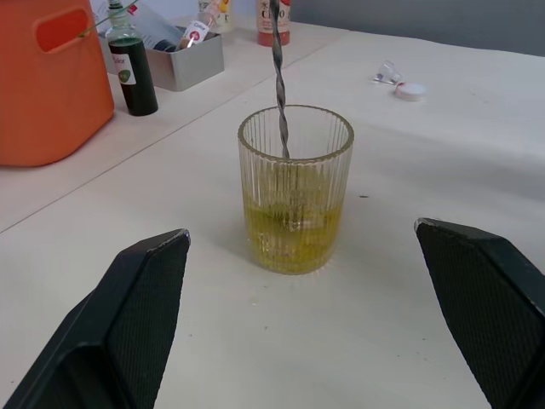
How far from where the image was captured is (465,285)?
77mm

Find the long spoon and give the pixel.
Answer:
(279,89)

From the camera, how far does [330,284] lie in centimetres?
22.6

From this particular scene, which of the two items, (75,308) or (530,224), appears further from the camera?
(530,224)

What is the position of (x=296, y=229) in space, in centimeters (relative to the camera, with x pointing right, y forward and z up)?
(1.6, 21.1, -1.6)

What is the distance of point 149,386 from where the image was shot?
6.9 cm

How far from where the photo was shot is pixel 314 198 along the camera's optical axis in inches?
7.84

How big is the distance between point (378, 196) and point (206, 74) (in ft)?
1.100

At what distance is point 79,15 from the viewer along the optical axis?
0.327 metres

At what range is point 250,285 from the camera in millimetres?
226

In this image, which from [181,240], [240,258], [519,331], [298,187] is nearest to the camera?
[519,331]

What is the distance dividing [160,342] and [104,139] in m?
0.360

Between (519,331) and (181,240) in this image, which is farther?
(181,240)

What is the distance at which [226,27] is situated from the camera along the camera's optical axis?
594 mm

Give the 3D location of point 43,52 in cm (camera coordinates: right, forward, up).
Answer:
(-19.7, 28.7, 13.1)

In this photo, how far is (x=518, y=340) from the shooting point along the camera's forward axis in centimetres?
6.1

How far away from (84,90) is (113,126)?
0.059 meters
